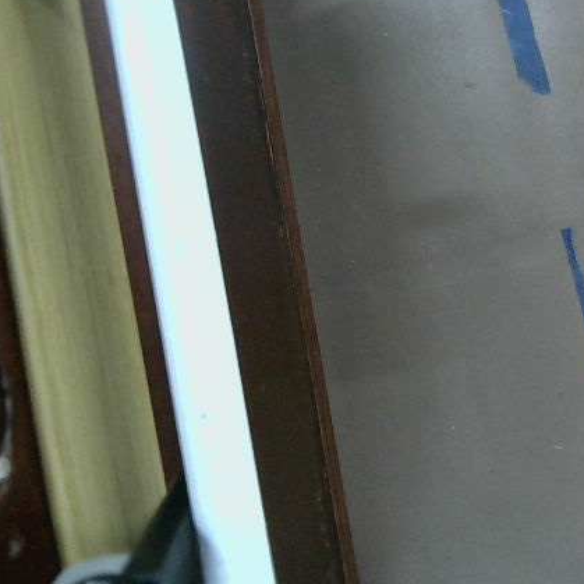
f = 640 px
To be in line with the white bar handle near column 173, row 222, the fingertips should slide 46 mm left.
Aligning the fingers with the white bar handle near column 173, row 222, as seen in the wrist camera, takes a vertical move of 68 mm up.
